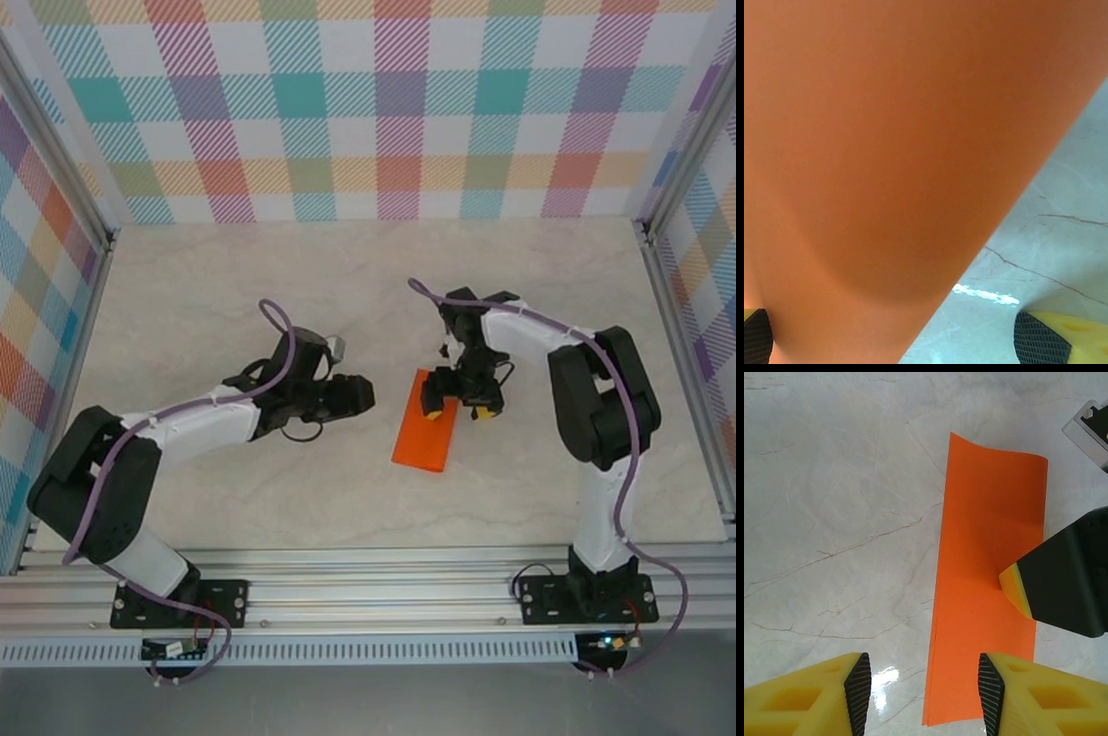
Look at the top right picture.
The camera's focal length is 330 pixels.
Straight-line distance, gripper fingertips to the paper at x=852, y=142?
A. 0.03 metres
B. 0.05 metres
C. 0.12 metres
B.
